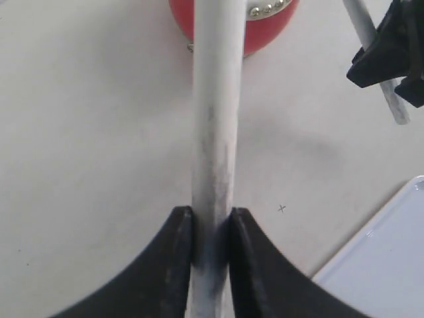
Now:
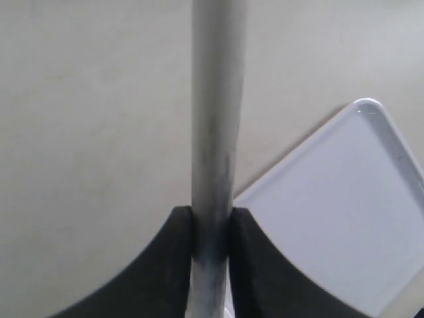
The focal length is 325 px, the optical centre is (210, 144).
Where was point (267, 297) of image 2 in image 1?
on the gripper
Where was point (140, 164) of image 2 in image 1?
hidden
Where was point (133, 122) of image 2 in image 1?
hidden
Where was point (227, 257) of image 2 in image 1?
on the gripper
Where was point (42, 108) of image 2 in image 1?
[154, 214]
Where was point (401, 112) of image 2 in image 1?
out of view
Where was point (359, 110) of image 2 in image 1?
[417, 188]
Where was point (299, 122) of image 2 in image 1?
[362, 203]
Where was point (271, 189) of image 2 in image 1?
[344, 266]
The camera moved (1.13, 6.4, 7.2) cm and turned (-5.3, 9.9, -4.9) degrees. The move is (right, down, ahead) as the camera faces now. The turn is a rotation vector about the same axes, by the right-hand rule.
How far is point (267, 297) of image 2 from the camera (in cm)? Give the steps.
Same point in image 1: it moves with the camera, so can't triangulate
Depth ~ 6.6 cm
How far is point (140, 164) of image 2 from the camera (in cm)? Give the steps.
Same point in image 1: hidden, so can't triangulate
Depth ~ 28.5 cm
